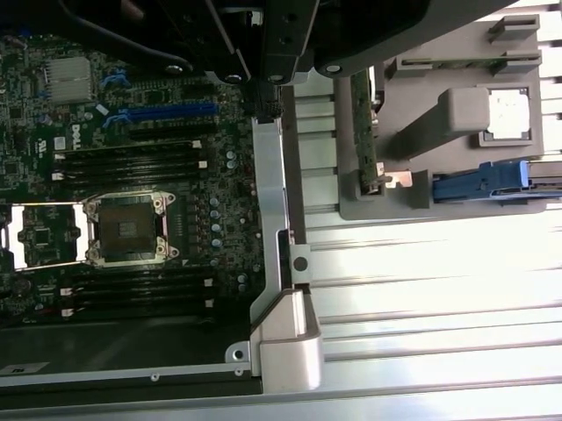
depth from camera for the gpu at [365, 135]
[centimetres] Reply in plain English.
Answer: Relative to the camera, the gpu at [365, 135] sits at a depth of 30.5 centimeters.
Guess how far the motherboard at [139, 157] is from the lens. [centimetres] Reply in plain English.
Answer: From the viewpoint of this photo, the motherboard at [139, 157] is 35.1 centimeters away.
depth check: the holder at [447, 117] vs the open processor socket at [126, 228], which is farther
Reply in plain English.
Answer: Seen from the camera, of the holder at [447, 117] and the open processor socket at [126, 228] the further one is the open processor socket.
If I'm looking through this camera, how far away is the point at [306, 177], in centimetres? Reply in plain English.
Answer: The depth at the point at [306, 177] is 37.1 centimeters.
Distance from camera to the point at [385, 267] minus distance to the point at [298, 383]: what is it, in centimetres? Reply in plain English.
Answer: In this image, the point at [385, 267] is behind the point at [298, 383] by roughly 16.9 centimeters.
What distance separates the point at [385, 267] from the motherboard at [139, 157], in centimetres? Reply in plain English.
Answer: Taking depth into account, the point at [385, 267] and the motherboard at [139, 157] are 28.0 centimeters apart.
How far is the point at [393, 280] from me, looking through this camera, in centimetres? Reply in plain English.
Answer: The point at [393, 280] appears at a camera distance of 36.7 centimeters.
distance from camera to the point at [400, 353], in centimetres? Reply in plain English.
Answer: The point at [400, 353] lies at roughly 36.5 centimeters from the camera.
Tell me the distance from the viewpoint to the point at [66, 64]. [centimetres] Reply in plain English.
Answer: The z-distance from the camera to the point at [66, 64] is 35.3 centimeters.
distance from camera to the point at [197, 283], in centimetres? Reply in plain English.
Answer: In camera coordinates, the point at [197, 283] has a depth of 34.5 centimeters.
